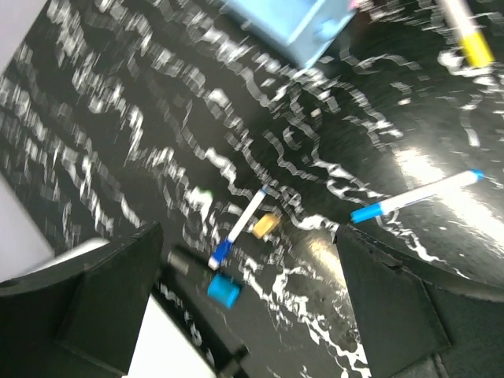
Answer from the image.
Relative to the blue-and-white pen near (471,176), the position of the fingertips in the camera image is lower.
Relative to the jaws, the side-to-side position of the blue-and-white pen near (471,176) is 8.2 inches right.
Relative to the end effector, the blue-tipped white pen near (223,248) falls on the left.
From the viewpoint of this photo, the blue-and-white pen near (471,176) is 11.4 inches away.
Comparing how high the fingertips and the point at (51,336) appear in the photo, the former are higher.
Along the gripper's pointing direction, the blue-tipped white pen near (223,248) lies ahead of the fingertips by 4.1 inches.
